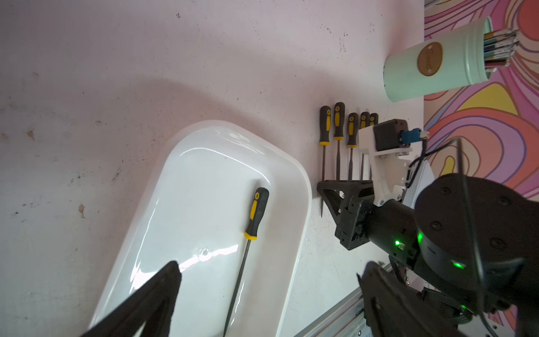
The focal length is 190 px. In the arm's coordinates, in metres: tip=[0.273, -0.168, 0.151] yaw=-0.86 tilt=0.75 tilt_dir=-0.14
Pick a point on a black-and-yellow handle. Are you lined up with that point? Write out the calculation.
Black-and-yellow handle: at (262, 193)
Spot straight below the gripper: (198, 214)
Error right in the image ≈ 0.072 m
Error up in the image ≈ 0.018 m
Image right, in the arm's axes = (cos(yaw), sin(yaw)) = (cos(-0.86), sin(-0.86)) = (0.652, -0.758)
Image up, in the arm's axes = (-sin(yaw), cos(yaw)) = (0.758, 0.652)
Move = error right × image right + error up × image up = 0.072 × (0.652, -0.758) + 0.018 × (0.758, 0.652) = (0.061, -0.043) m
New position = tip + move = (0.273, -0.168) + (0.061, -0.043) = (0.334, -0.211) m
Distance to move = √(0.061² + (-0.043)²) = 0.075 m
Lined up (within 0.02 m)? 0.075 ≥ 0.02, so no
